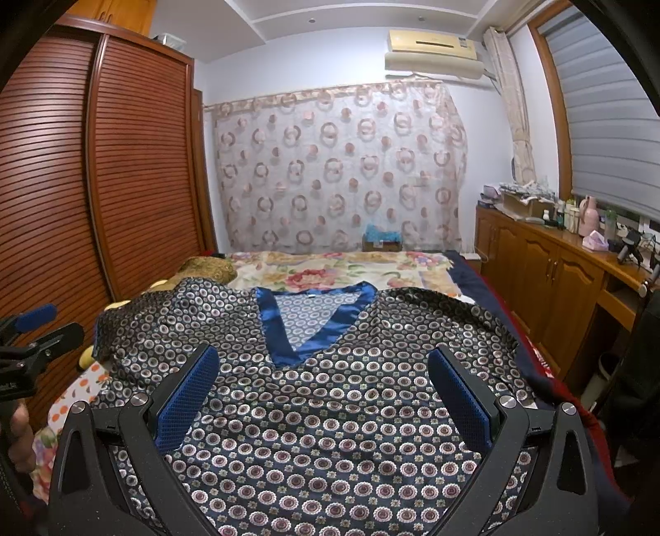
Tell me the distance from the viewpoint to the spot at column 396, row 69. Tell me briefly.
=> 1.57 meters from the camera.
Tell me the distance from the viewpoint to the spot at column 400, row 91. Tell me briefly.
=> 1.68 meters from the camera.
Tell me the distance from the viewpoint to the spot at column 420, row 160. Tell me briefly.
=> 1.88 meters from the camera.
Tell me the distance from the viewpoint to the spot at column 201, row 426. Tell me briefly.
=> 0.22 meters from the camera.
